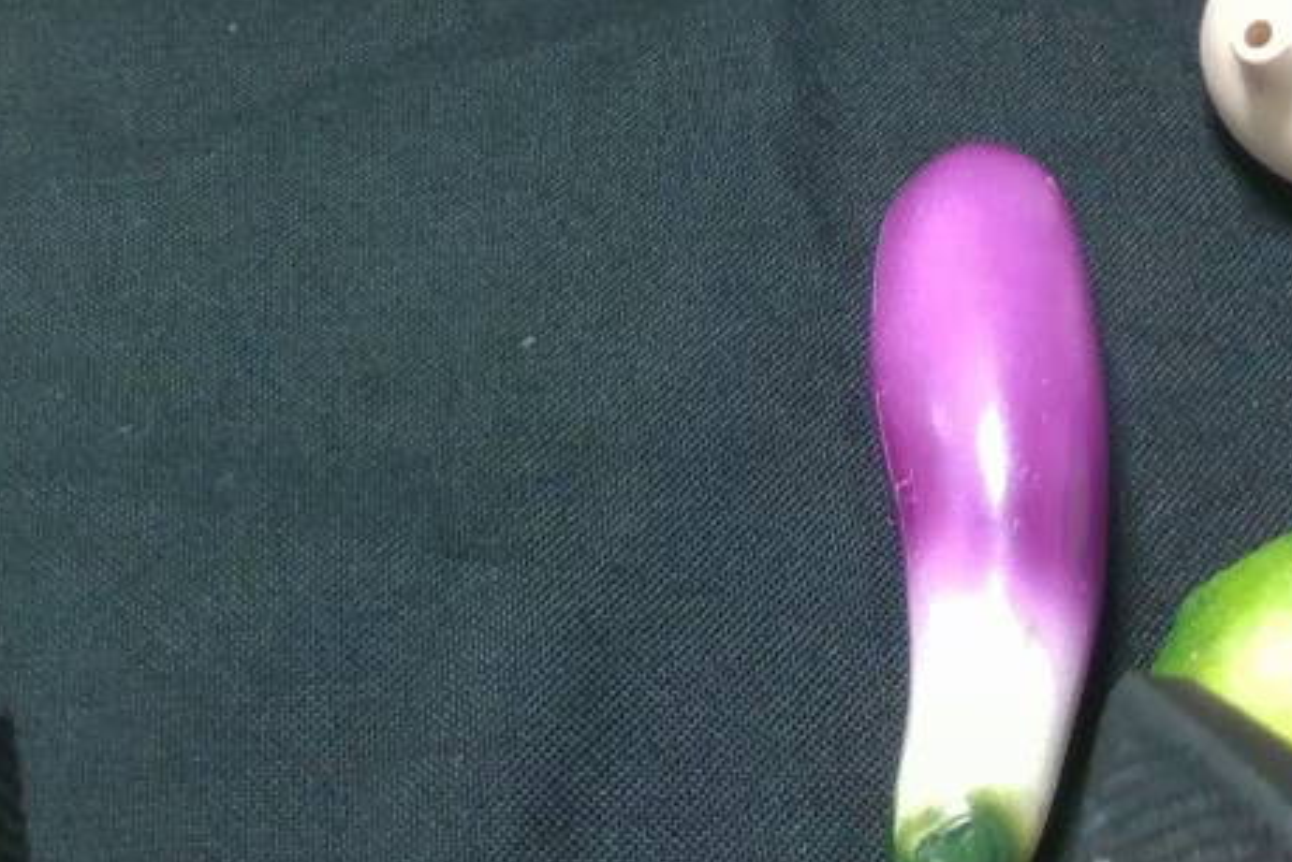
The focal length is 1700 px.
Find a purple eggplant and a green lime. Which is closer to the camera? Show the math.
Purple eggplant: pixel (990, 372), depth ~ 36.8 cm
Green lime: pixel (1276, 633), depth ~ 32.5 cm
Compare the depths: 32.5 < 36.8
Closer: green lime
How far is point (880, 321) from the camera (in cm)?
39.4
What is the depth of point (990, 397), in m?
0.366
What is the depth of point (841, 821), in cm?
35.8
